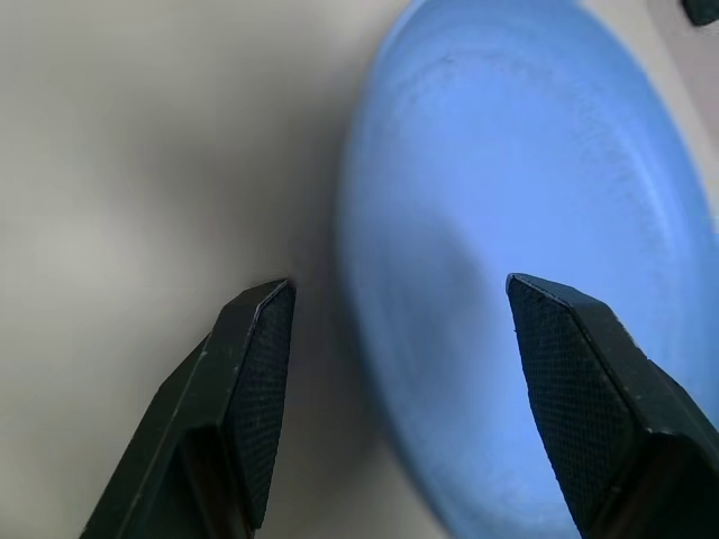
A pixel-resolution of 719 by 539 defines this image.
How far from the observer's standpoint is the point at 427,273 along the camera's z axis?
119mm

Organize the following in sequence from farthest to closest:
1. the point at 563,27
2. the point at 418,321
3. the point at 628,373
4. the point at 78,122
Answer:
the point at 563,27 > the point at 418,321 > the point at 78,122 > the point at 628,373

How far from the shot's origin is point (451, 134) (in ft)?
0.445

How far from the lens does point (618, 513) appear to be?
0.207 ft

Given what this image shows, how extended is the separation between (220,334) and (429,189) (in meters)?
0.077

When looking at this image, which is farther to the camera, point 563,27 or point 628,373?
point 563,27

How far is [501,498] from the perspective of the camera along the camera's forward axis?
0.115 meters

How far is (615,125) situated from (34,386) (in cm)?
21.7

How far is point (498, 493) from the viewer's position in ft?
0.378

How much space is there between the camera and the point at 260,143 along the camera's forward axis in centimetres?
10.5

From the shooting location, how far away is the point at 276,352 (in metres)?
0.085

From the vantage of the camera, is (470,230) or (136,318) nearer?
(136,318)

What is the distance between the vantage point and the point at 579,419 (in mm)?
71

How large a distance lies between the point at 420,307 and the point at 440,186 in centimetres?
3.8

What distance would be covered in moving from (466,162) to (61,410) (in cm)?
12.1

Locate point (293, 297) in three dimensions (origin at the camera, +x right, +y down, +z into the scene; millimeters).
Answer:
(-13, 6, 99)

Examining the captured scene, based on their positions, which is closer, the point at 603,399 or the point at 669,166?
the point at 603,399

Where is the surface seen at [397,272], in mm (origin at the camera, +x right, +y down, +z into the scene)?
(11, 1, 113)

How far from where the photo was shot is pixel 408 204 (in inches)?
4.77

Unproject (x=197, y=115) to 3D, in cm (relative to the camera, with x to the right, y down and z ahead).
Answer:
(-3.5, -3.5, 9.9)

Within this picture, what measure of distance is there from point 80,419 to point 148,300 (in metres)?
0.023

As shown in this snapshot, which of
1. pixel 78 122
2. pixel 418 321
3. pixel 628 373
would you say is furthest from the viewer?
pixel 418 321
